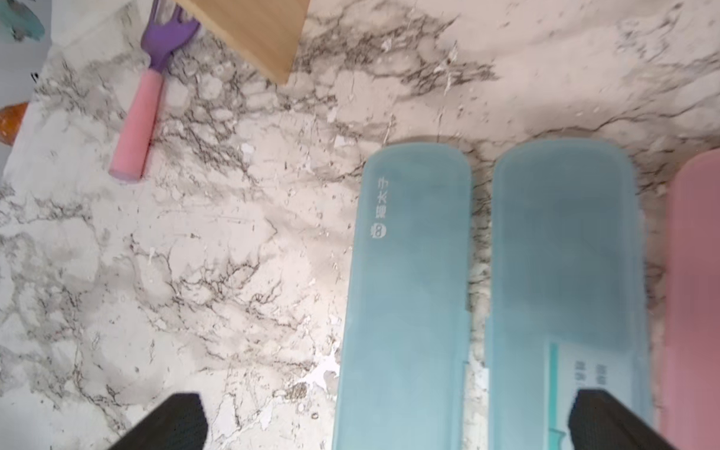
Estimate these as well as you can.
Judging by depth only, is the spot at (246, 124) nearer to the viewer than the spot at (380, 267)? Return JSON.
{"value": false}
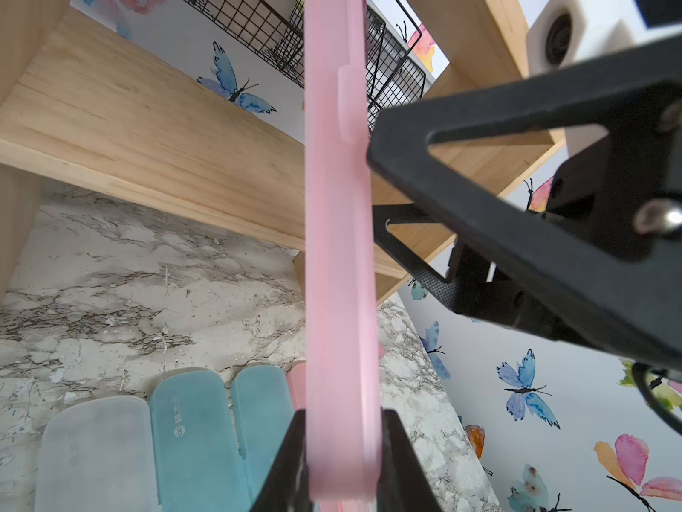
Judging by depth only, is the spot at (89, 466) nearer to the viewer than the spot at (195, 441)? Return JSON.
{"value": true}
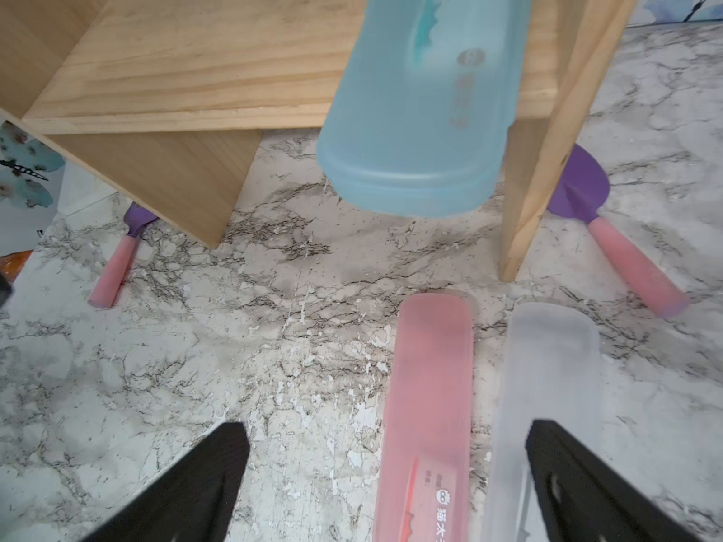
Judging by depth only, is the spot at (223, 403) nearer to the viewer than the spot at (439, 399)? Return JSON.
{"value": false}
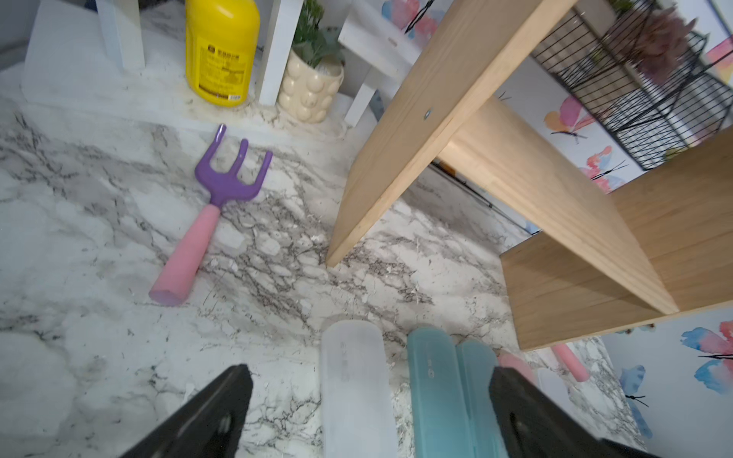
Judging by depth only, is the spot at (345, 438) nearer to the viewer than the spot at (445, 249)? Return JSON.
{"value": true}
